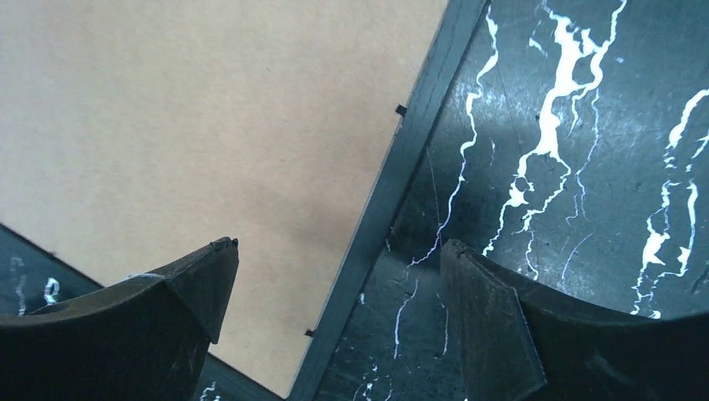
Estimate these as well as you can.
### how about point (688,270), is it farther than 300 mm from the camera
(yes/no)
no

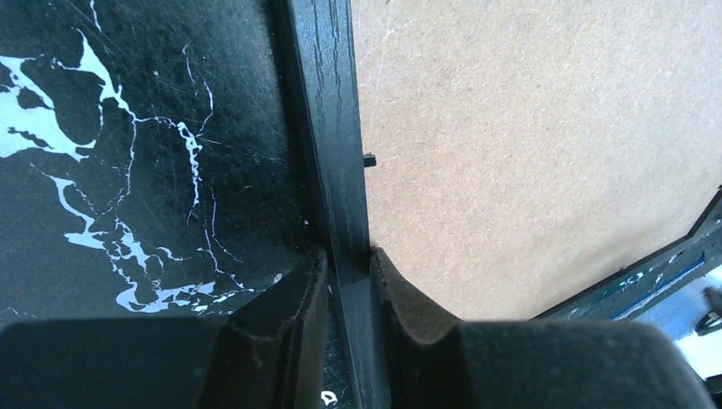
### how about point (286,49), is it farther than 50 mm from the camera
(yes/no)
yes

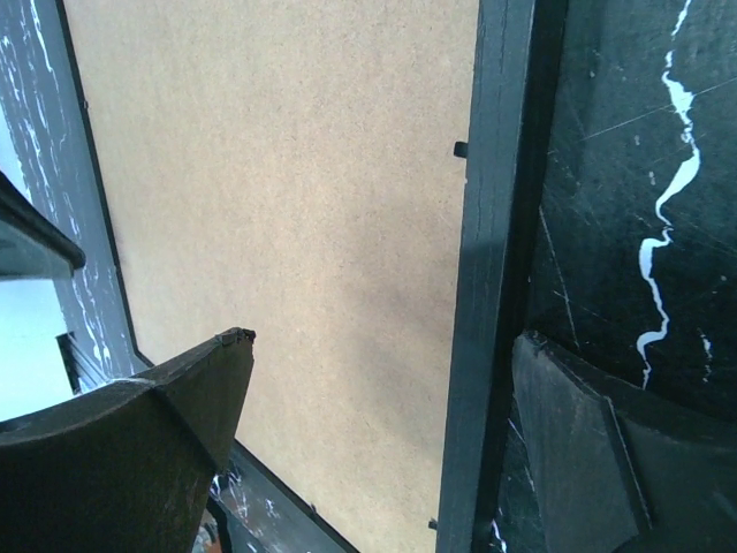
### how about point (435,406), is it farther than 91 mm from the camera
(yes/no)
yes

